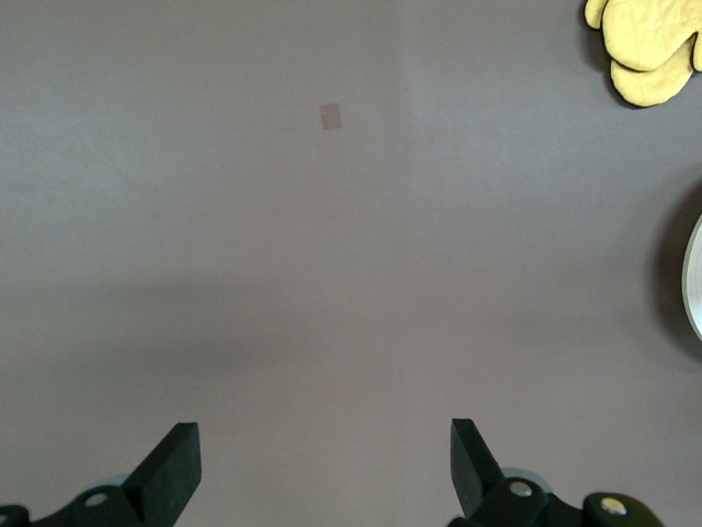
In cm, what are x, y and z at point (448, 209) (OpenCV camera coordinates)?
(12.0, -7.6, 54.3)

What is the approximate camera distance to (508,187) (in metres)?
0.54

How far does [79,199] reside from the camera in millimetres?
521

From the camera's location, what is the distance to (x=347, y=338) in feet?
1.85

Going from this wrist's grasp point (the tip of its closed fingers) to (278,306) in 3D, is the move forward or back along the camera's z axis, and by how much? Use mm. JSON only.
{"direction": "forward", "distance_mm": 389}

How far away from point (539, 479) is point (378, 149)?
0.52 m

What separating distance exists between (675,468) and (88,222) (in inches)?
34.66

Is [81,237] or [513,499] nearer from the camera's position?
[513,499]

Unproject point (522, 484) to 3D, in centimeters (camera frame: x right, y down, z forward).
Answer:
(4.1, 5.3, 10.3)

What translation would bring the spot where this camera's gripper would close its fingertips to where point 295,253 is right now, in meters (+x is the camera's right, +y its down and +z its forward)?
(-0.065, -0.082, 0.379)

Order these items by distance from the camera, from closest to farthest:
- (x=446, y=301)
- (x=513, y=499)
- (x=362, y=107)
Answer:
1. (x=513, y=499)
2. (x=362, y=107)
3. (x=446, y=301)

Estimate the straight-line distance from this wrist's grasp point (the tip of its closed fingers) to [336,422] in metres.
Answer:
0.44

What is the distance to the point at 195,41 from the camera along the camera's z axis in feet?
1.64

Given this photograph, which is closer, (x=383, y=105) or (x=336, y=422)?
(x=383, y=105)

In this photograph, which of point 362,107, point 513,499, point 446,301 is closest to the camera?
point 513,499

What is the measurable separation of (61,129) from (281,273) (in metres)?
0.32

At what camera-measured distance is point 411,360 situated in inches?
22.57

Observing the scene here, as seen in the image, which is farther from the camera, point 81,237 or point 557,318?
point 557,318

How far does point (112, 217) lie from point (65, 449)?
1.065ft

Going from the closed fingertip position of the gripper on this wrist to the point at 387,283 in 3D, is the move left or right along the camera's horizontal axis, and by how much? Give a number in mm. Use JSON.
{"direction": "right", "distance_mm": 54}

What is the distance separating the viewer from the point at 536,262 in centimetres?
56.1

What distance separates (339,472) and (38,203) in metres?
0.53

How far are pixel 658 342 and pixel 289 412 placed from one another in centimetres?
52.2

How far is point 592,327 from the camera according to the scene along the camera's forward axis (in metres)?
0.58

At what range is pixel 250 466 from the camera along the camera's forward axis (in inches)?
23.14

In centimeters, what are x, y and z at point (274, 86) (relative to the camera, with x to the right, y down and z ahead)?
(-9.6, -22.0, 51.1)

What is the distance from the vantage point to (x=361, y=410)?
582 mm
